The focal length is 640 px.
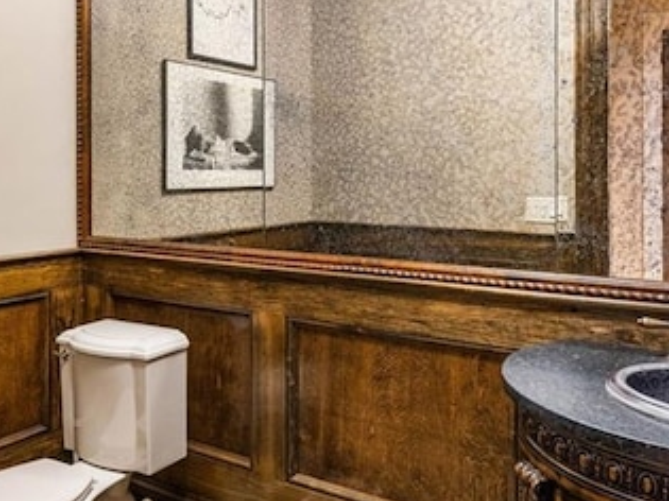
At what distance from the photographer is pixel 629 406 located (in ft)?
3.71

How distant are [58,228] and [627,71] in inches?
82.1

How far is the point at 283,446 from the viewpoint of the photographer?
2137 millimetres

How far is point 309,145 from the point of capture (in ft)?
6.85

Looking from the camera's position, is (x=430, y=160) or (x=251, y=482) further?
(x=251, y=482)

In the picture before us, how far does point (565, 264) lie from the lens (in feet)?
5.36

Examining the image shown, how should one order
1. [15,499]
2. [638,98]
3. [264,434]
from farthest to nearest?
[264,434]
[15,499]
[638,98]

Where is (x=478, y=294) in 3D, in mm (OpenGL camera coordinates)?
(391, -112, -1712)

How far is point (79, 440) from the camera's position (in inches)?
85.5

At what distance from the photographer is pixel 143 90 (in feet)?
7.91

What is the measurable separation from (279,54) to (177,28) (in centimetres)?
47

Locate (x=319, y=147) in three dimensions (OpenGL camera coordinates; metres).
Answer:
(-0.04, 0.34, -2.07)

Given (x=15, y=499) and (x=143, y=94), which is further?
(x=143, y=94)

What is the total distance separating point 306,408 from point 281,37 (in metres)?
1.22

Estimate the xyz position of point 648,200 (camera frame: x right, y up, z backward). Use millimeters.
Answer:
(780, 126, -1539)

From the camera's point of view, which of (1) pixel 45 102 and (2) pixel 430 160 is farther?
(1) pixel 45 102

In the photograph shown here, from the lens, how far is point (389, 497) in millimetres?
1942

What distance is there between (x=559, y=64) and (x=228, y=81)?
115 cm

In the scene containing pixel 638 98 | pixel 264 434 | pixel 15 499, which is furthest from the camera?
pixel 264 434

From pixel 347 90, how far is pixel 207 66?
59 cm

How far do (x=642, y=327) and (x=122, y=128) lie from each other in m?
1.96

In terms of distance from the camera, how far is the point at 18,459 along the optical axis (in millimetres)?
2433

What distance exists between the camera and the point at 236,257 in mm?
2167
